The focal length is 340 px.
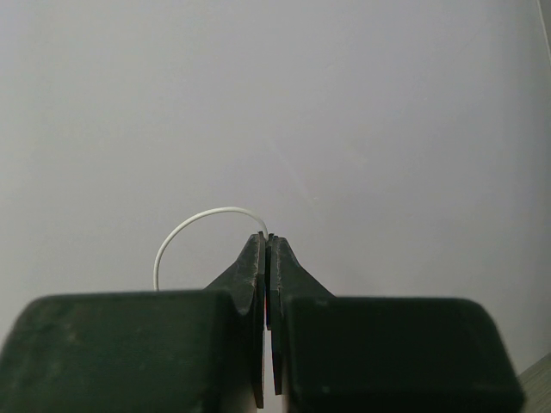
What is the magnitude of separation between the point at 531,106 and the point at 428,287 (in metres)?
0.188

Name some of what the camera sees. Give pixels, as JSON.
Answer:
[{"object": "thin white cable", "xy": [183, 225]}]

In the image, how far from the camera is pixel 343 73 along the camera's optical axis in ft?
0.796

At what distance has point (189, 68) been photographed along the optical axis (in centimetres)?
21.8

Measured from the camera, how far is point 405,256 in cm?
31.5

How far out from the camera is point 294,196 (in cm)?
26.7

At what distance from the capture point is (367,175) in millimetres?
276

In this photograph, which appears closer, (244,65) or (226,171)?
(244,65)

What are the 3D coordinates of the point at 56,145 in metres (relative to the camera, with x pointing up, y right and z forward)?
(0.039, -0.142, 0.215)

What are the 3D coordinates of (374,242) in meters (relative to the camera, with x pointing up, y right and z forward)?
(-0.032, 0.088, 0.301)

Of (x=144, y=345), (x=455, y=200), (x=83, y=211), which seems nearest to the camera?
(x=144, y=345)

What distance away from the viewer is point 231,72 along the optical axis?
22.5 cm

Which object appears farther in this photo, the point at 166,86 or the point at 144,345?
the point at 166,86

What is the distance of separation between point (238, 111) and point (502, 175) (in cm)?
25.0

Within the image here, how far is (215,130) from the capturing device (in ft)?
0.773

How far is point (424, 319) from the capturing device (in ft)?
0.107

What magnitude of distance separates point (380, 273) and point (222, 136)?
0.629ft

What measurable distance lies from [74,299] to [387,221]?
0.288 meters
